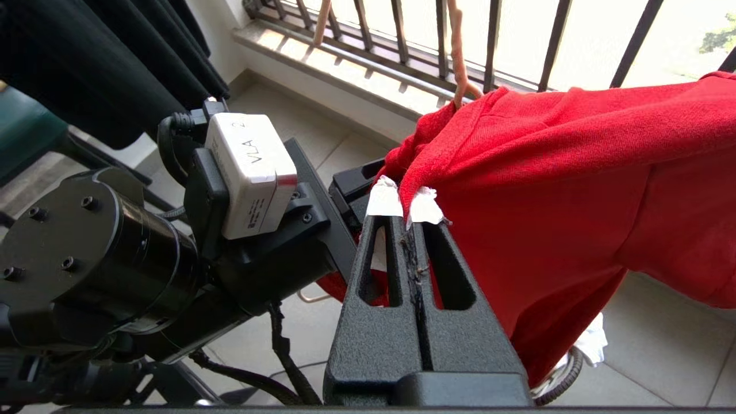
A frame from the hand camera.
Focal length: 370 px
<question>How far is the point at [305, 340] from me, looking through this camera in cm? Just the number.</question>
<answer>104.8</answer>
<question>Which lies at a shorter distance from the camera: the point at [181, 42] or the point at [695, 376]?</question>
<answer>point at [181, 42]</answer>
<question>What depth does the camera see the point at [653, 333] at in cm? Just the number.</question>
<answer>88.3</answer>
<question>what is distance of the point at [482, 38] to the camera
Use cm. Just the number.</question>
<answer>84.9</answer>
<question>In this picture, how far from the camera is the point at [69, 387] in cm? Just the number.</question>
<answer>50.0</answer>
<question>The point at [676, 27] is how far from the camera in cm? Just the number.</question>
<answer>58.6</answer>
